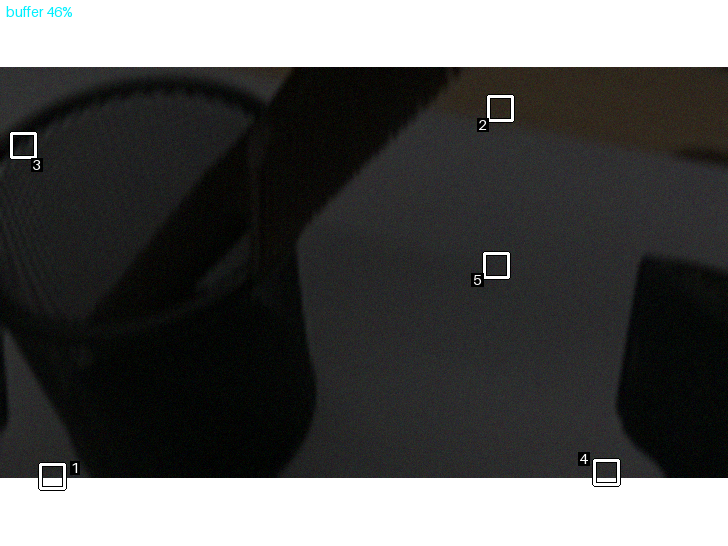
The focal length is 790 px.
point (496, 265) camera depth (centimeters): 29.8
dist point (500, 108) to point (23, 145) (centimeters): 24.7
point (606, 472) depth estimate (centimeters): 24.8
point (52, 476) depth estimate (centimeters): 24.3
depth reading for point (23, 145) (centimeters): 20.3
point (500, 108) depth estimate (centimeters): 38.9
